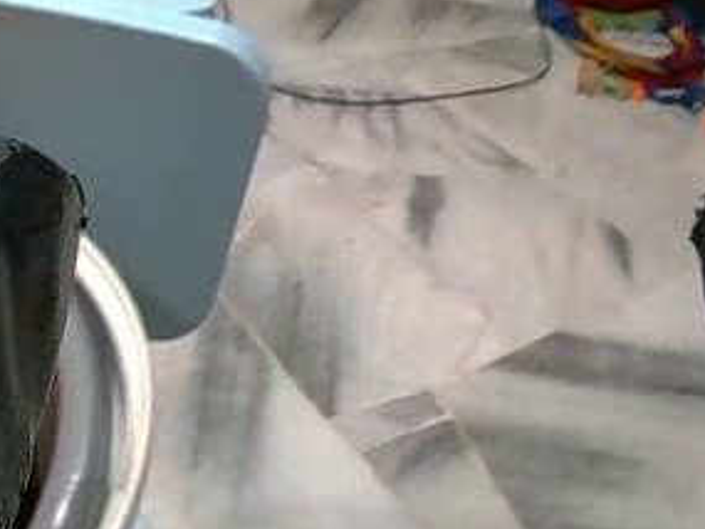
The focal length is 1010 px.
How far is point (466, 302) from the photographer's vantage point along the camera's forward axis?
1.309 meters

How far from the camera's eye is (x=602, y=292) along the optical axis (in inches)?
53.80

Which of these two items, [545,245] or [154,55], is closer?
[154,55]

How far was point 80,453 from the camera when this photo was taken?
0.358 meters

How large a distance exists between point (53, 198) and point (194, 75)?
1.323ft

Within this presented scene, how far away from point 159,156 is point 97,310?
0.385 ft

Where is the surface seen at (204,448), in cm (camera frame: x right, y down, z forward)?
(-15.9, 19.3, 107.8)

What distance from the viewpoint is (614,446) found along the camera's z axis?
1.178 m

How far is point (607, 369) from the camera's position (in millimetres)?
1264

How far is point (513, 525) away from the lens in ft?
3.532

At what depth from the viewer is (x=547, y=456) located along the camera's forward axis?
1152mm

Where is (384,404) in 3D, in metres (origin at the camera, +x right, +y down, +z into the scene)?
(0.035, 0.157, 1.164)

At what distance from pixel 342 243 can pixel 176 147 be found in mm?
853

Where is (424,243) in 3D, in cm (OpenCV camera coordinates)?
(9.7, -3.1, 138.1)

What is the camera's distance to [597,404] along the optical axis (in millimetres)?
1221

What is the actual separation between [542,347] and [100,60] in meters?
0.896

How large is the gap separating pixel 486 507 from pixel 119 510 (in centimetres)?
78.4

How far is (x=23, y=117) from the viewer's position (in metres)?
0.493

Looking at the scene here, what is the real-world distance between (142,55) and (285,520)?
662 millimetres
